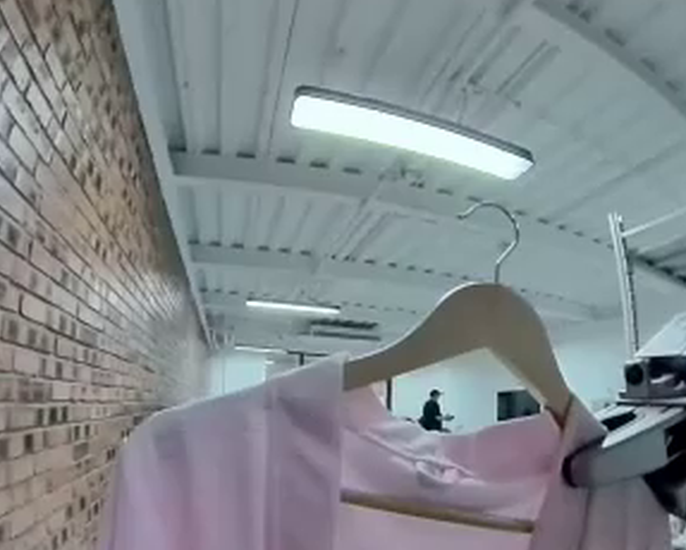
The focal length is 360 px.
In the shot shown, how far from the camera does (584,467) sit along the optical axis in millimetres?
204

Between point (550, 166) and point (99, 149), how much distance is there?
2773 millimetres

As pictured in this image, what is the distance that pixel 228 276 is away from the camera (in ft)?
12.769

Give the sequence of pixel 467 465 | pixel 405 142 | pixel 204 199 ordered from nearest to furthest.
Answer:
1. pixel 467 465
2. pixel 405 142
3. pixel 204 199

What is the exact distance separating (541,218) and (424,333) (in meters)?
3.566

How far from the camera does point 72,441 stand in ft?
2.711

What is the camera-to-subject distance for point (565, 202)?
2.993 metres

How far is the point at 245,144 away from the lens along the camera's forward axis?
8.077ft

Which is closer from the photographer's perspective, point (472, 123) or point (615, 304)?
point (472, 123)

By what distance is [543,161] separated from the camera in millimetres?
2557

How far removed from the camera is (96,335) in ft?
3.567

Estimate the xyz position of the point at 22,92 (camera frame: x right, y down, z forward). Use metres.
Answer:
(-0.636, -0.440, 0.588)

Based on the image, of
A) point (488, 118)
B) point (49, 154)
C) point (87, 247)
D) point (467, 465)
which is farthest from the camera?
point (488, 118)

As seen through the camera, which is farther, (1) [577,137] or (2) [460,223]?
(2) [460,223]

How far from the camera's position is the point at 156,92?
6.332 ft

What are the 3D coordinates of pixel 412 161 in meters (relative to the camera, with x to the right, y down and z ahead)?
(0.498, -0.820, 2.680)

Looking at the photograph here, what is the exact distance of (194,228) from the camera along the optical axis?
3469 millimetres

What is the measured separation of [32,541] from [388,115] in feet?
6.435

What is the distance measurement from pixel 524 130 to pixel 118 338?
2598 millimetres

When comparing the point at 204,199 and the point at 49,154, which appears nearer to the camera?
the point at 49,154

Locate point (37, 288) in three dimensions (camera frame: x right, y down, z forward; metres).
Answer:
(-0.727, -0.013, 0.697)

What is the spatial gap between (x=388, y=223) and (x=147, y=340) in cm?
233.3

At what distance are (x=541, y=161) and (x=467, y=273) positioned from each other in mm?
1934
